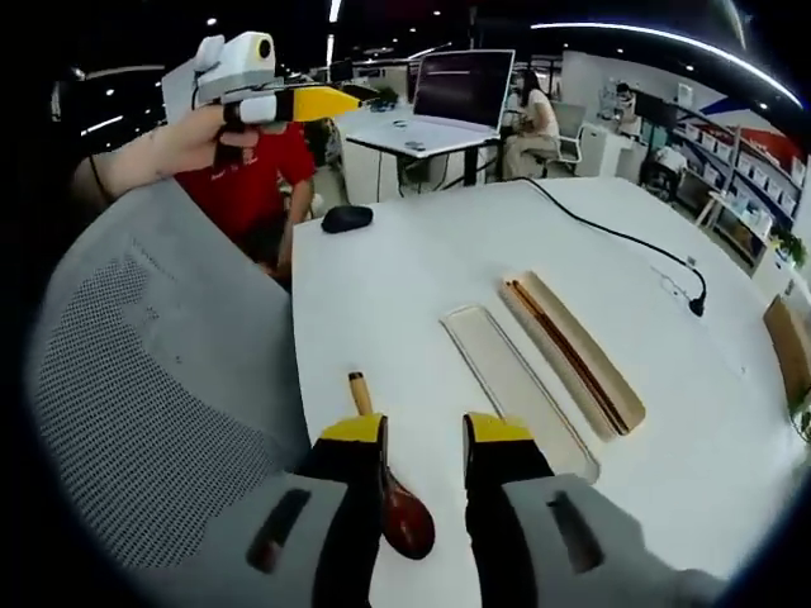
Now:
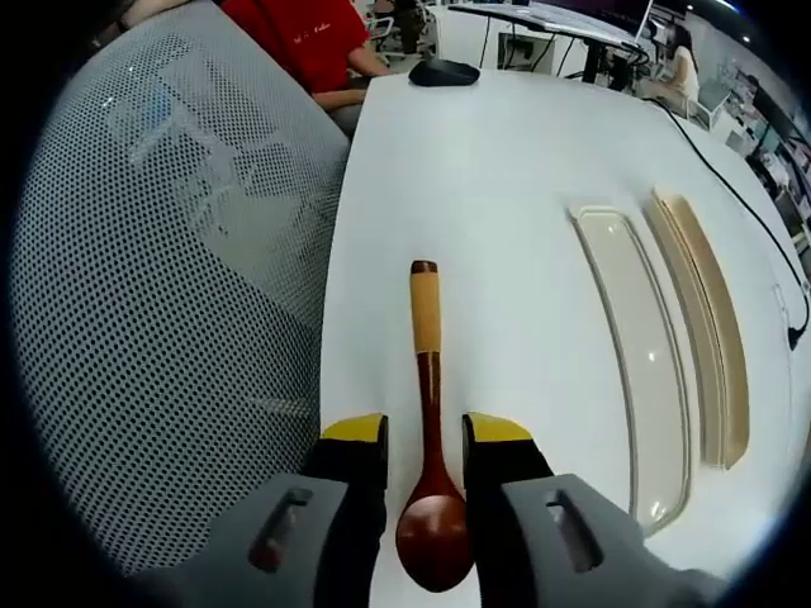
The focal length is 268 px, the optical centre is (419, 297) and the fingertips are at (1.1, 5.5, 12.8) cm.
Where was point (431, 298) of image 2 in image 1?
[361, 393]
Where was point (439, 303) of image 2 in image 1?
[366, 395]
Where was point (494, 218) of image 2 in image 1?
[391, 336]
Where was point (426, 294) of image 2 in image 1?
[358, 392]
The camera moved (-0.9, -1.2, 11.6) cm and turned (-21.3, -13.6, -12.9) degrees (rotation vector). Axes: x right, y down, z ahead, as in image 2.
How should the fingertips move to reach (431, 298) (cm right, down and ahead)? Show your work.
Match in image 1: (361, 393)
Lens distortion: too large to triangulate
Estimated depth ≈ 14.1 cm
Right of the camera = (x - centre x) * depth / focal length = (431 - 419) * 14.1 / 268 = 0.6 cm
Down from the camera = (y - centre y) * depth / focal length = (298 - 297) * 14.1 / 268 = 0.1 cm
From the fingertips = (right, down, depth) - fingertips = (0.6, 0.1, 14.1) - (1.1, 5.5, 12.8) = (-0.5, -5.4, 1.3) cm
Would the fingertips close on that exact spot? no
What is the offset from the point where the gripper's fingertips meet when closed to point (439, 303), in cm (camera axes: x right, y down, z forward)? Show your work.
Match in image 1: (366, 395)
Lens distortion: too large to triangulate
Estimated depth ≈ 14.3 cm
Right of the camera = (x - centre x) * depth / focal length = (439 - 419) * 14.3 / 268 = 1.1 cm
Down from the camera = (y - centre y) * depth / focal length = (303 - 297) * 14.3 / 268 = 0.3 cm
From the fingertips = (right, down, depth) - fingertips = (1.1, 0.3, 14.3) - (1.1, 5.5, 12.8) = (0.0, -5.2, 1.5) cm
Would the fingertips close on that exact spot? no
